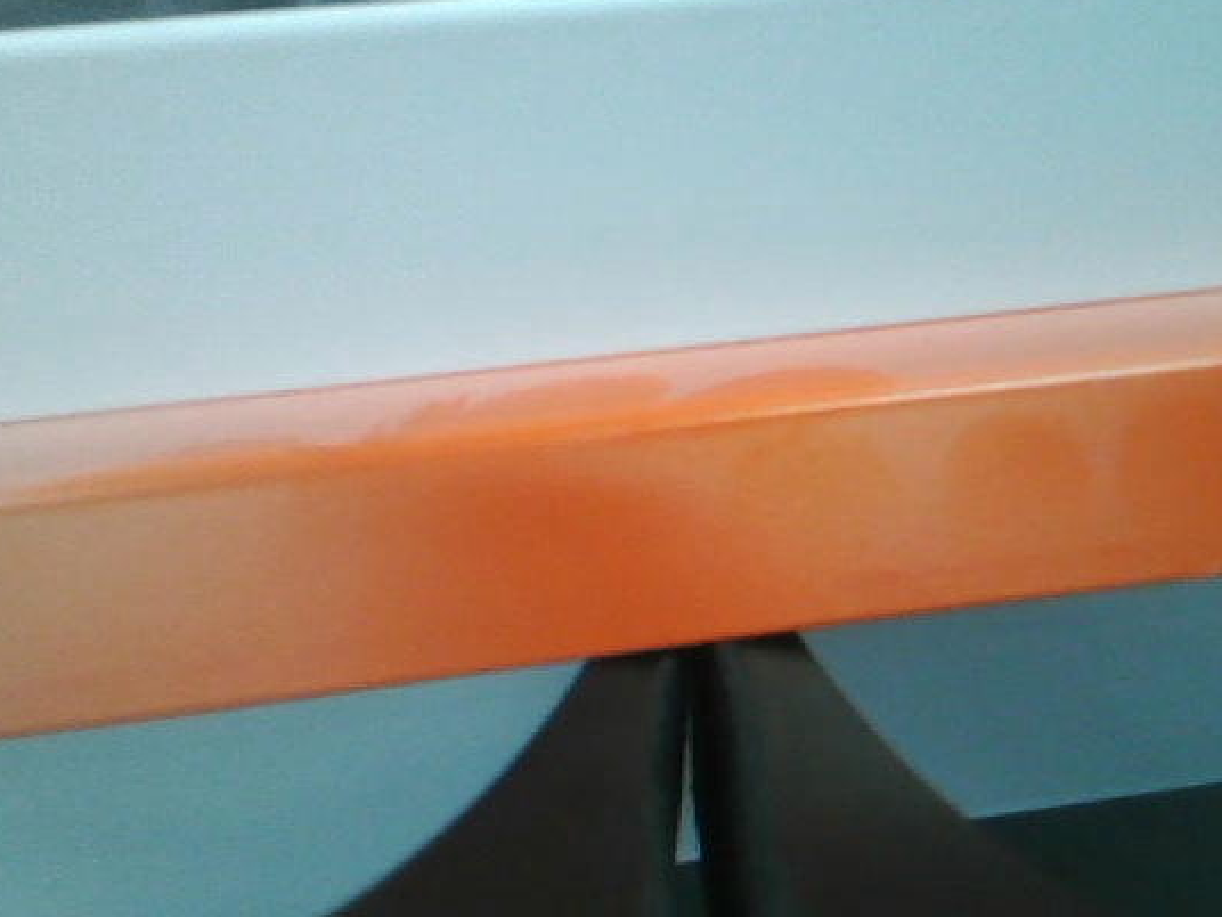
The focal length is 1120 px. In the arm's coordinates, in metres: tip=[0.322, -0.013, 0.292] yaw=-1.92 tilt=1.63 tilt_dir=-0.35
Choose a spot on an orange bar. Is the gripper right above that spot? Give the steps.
Orange bar: pixel (204, 555)
Spot straight below the gripper: (688, 635)
Error right in the image ≈ -0.039 m
Error up in the image ≈ -0.018 m (measured parallel to the ground, though from here the point appears above the landing spot)
Image right, in the arm's axes = (cos(yaw), sin(yaw)) = (cos(-1.92), sin(-1.92)) = (-0.342, -0.940)
Image up, in the arm's axes = (-sin(yaw), cos(yaw)) = (0.940, -0.342)
Move = error right × image right + error up × image up = -0.039 × (-0.342, -0.940) + (-0.018) × (0.940, -0.342) = (-0.004, 0.043) m
New position = tip + move = (0.322, -0.013) + (-0.004, 0.043) = (0.318, 0.030) m
Length of the move = √((-0.004)² + 0.043²) = 0.043 m
Lined up (within 0.02 m)? 0.043 ≥ 0.02, so no
